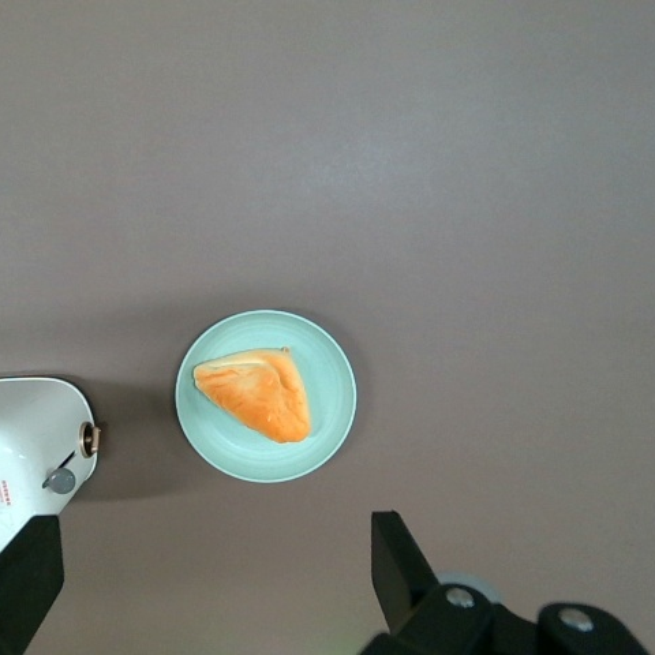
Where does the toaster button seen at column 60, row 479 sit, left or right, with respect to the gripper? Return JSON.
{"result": "left"}
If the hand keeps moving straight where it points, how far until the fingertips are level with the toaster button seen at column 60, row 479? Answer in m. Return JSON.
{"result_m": 0.307}
